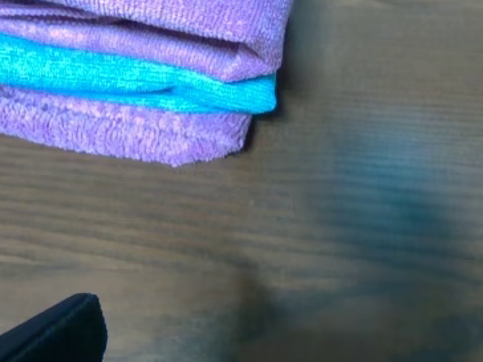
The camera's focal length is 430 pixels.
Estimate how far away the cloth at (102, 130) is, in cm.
23.2
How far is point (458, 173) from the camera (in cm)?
21.5
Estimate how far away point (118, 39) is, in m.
0.19
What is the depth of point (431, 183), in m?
0.21
